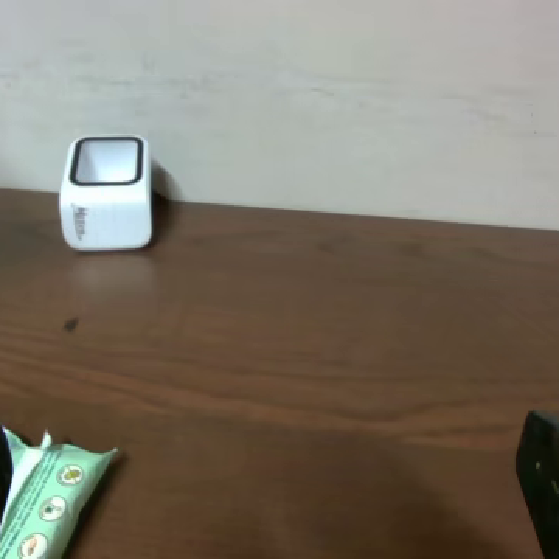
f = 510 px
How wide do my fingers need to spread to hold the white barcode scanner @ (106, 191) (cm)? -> 8.6 cm
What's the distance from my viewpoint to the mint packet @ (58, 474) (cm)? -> 25.4 cm
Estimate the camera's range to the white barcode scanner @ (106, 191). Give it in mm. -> 487 mm
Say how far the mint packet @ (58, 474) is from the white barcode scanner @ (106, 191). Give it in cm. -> 29.9 cm
